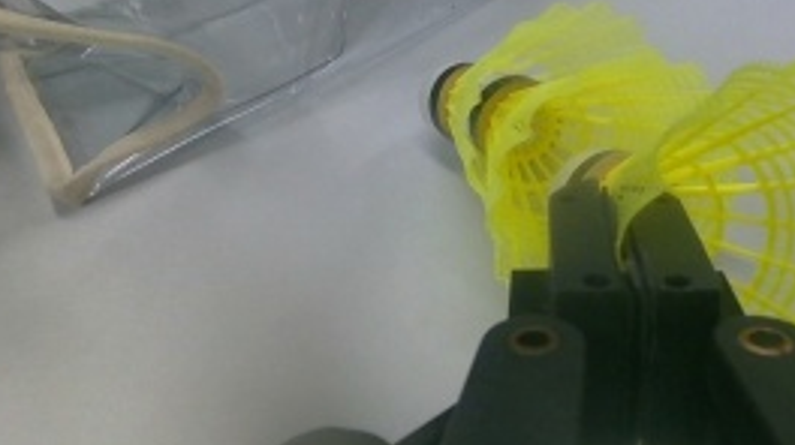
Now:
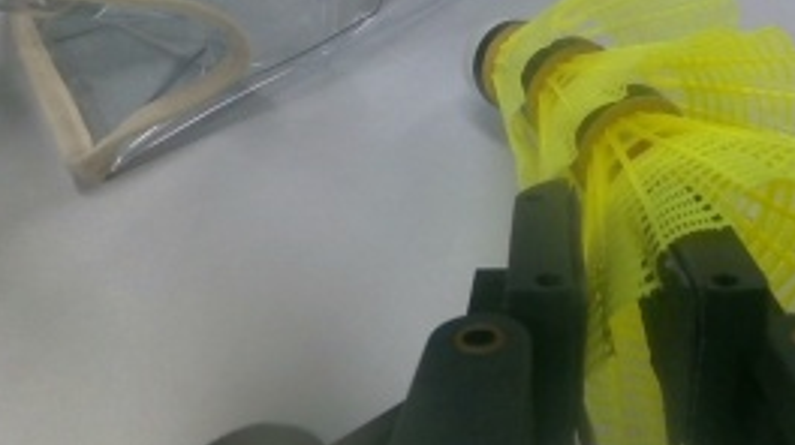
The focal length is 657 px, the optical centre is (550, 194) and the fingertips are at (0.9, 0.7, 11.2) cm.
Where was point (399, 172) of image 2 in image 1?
[357, 197]
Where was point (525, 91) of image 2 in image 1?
[473, 124]
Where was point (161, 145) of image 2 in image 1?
[137, 173]
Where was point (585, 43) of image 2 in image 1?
[524, 80]
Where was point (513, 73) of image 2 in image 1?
[464, 109]
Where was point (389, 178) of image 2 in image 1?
[348, 203]
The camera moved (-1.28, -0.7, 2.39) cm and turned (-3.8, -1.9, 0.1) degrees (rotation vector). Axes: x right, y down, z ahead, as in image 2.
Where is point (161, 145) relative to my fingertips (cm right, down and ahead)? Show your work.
Same point in image 1: (137, 173)
Lens distortion: small
Corrected for the turn = (137, 173) rotated by (3.8, 1.9, -0.1) degrees = (165, 131)
Shift in y = 131 - 145 = -14 px
Pixels from centre = 131 - 194 = -63 px
Depth = (focal length * move down - pixels from centre * move ahead) / shift = (657 * (-0.7) - (-63) * 2.39) / (-14) = (-459.9 - (-150.57)) / (-14) = -309.33 / (-14) = 22.1 cm
Right of the camera = (x - centre x) * depth / focal length = (161 - 550) * 22.1 / 657 = -13.1 cm
Down from the camera = (y - centre y) * depth / focal length = (145 - 194) * 22.1 / 657 = -1.6 cm
Offset = (right, down, depth) - fingertips = (-13.1, -1.6, 22.1) - (0.9, 0.7, 11.2) = (-14.0, -2.3, 10.9) cm
Between the fingers? no
